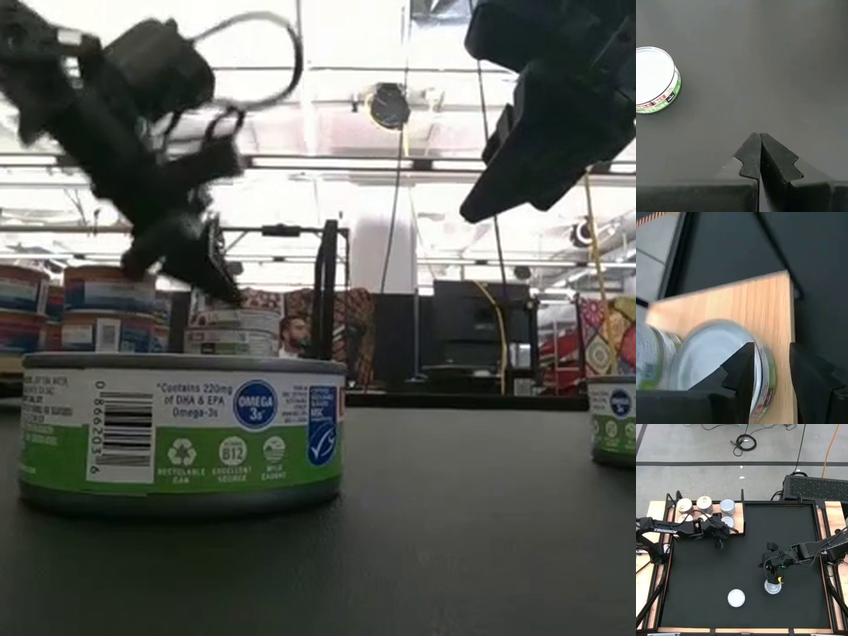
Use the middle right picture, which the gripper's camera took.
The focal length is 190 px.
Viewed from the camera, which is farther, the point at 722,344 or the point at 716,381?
the point at 722,344

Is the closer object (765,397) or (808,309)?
(765,397)

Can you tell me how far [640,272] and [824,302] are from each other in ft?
7.79

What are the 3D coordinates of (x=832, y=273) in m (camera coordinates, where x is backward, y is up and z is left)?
(-0.196, 0.047, -0.096)

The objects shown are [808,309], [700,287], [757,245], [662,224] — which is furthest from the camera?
[662,224]

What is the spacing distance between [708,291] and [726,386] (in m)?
0.17

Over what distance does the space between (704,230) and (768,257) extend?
153mm

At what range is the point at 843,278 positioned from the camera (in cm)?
18.8

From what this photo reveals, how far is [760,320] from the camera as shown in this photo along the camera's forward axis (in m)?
0.17

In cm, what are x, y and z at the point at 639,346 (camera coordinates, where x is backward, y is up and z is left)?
(-16.1, -2.3, 8.4)

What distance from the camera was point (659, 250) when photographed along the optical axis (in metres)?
2.11

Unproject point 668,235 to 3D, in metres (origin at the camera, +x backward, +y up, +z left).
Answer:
(-2.101, 0.887, 0.781)

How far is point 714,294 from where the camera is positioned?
0.688 ft

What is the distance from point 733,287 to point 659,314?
109 mm

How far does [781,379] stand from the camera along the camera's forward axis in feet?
0.47

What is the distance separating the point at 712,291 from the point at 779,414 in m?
0.14

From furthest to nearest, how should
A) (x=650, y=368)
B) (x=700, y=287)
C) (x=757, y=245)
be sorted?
(x=700, y=287) > (x=757, y=245) > (x=650, y=368)

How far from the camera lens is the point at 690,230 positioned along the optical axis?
35.7 centimetres

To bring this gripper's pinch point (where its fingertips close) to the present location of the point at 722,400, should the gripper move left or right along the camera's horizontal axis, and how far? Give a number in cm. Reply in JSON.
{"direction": "left", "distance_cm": 2.2}

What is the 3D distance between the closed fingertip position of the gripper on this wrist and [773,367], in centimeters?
4.3

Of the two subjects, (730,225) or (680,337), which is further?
(730,225)

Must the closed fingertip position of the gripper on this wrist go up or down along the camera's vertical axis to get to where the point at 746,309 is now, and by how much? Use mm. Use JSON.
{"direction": "up", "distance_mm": 29}

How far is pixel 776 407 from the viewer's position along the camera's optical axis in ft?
0.46

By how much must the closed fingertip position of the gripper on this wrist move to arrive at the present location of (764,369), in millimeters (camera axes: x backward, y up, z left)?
(-25, -17, 2)

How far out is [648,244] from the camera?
2.27m

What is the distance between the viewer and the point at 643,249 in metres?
2.29

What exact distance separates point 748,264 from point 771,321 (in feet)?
0.41
